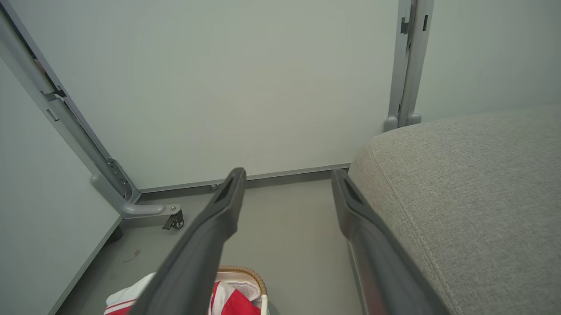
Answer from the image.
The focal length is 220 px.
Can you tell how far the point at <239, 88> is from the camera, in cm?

about 62.7 centimetres

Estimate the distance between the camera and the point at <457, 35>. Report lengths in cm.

about 53.8 centimetres

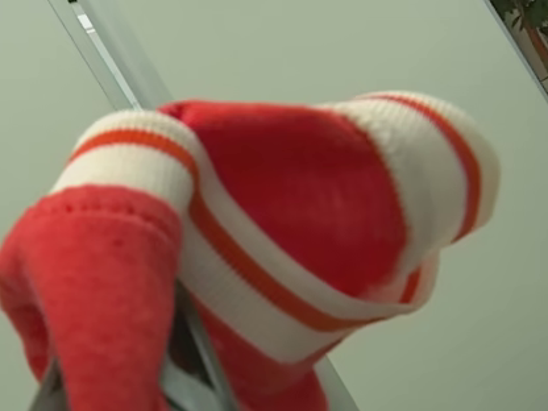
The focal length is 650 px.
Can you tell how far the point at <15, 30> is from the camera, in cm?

about 70.2 centimetres

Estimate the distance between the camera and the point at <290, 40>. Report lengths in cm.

about 104.5 centimetres

